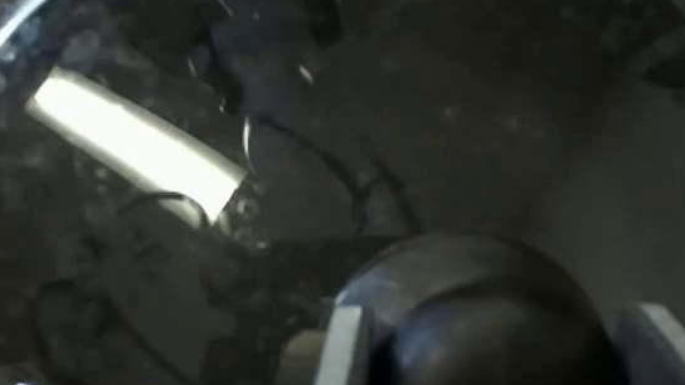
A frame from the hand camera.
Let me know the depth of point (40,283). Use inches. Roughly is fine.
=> 8 inches.
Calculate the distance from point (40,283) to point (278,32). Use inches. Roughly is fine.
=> Approximately 3 inches.
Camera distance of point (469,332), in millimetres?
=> The camera is 153 millimetres from point (469,332).
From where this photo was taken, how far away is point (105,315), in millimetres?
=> 193 millimetres from the camera.
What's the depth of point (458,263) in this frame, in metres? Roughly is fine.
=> That's 0.17 metres.
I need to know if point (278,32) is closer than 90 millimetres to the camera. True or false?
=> False.
